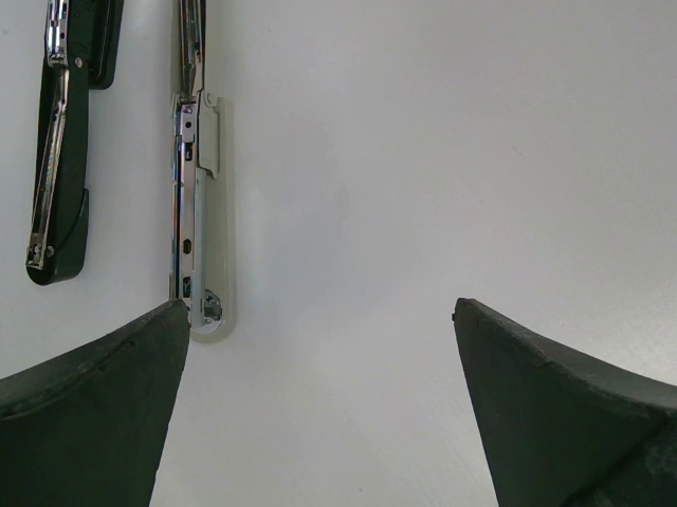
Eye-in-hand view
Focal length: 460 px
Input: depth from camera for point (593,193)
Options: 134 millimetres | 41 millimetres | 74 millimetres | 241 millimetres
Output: 241 millimetres
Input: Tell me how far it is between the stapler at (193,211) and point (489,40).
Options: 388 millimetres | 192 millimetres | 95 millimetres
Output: 192 millimetres
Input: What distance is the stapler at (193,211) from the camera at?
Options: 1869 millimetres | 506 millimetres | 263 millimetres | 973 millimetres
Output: 263 millimetres
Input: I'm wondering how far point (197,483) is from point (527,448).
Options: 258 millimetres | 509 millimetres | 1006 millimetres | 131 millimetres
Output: 258 millimetres
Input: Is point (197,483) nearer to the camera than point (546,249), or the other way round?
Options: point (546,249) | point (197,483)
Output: point (546,249)
